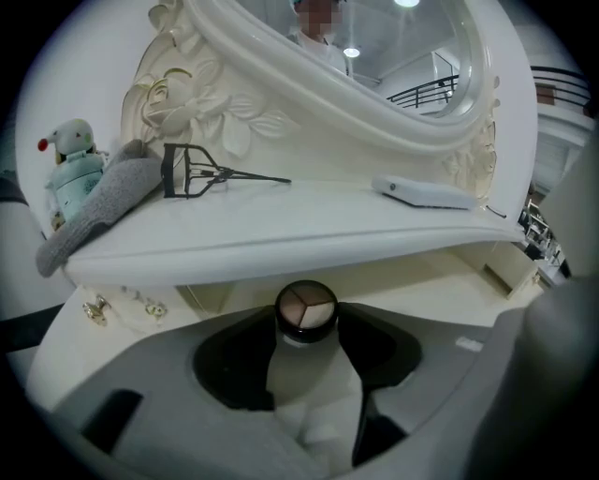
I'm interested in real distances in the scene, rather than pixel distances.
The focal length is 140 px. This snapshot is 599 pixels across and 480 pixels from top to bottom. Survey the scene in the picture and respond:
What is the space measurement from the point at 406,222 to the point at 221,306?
0.490ft

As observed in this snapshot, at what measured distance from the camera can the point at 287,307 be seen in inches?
4.29

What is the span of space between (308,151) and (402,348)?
0.161 m

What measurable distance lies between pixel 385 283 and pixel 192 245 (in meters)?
0.174

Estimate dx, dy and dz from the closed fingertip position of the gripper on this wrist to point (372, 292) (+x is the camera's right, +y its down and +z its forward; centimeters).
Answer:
(6.3, 0.4, 2.4)

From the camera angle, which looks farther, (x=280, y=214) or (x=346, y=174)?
(x=346, y=174)

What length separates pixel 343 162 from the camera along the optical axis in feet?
0.448

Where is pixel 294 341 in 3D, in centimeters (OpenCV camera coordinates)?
(-0.7, 7.9, 9.4)

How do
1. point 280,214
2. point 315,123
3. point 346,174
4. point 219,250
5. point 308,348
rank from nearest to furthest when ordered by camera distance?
point 219,250 → point 280,214 → point 308,348 → point 315,123 → point 346,174

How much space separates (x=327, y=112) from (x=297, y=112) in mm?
28

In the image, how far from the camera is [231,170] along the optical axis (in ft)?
0.296

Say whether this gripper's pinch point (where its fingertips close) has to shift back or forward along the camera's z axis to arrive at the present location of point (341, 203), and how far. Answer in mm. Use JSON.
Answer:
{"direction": "back", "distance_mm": 31}

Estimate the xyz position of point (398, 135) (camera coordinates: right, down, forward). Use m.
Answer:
(0.103, -0.111, 0.116)

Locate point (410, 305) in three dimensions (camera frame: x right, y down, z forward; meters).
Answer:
(0.110, 0.070, 0.118)

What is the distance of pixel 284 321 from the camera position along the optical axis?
0.333ft

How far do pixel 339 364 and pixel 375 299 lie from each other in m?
0.072

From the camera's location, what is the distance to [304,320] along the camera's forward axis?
9.3cm

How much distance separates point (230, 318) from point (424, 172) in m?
0.258

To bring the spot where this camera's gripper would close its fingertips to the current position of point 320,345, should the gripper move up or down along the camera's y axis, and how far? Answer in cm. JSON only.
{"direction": "down", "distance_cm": 2.9}

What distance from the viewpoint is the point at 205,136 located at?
105mm

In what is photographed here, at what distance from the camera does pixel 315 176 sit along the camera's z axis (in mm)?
140

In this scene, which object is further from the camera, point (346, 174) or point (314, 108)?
point (346, 174)

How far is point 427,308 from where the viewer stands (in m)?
0.111

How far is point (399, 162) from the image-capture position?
0.456 feet

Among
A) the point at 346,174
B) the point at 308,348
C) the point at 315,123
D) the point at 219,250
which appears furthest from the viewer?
the point at 346,174

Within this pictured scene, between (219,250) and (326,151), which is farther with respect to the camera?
(326,151)

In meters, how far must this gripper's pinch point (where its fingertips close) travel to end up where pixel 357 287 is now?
0.058
